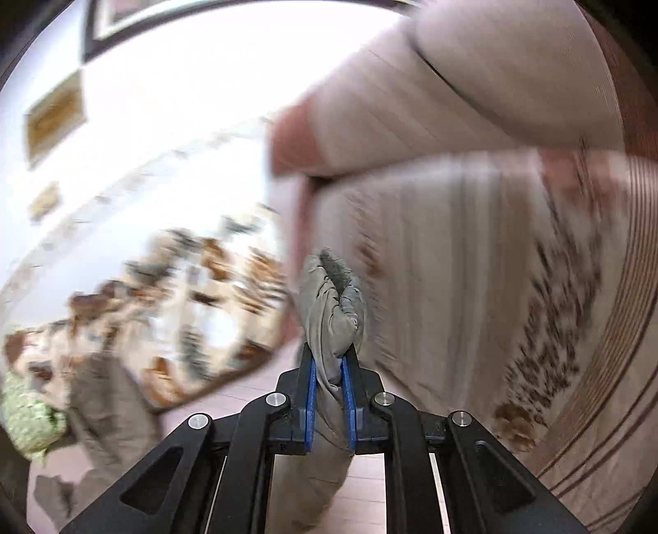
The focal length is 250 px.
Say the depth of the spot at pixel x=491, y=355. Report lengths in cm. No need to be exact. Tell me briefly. The distance between the lens and the spot at pixel x=491, y=355 is 18 cm.
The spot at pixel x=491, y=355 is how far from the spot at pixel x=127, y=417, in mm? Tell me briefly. Going straight from the spot at pixel x=127, y=417 to the spot at pixel x=491, y=355 covers 608 mm.
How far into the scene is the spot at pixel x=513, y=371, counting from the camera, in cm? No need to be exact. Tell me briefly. The range from the camera to the spot at pixel x=513, y=371 is 16 cm.
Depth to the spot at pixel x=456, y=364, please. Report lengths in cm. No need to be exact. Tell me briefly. Relative to the camera, the spot at pixel x=456, y=364 sits at a depth of 23 cm.
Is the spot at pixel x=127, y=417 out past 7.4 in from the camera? yes
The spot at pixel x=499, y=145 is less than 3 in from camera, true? no
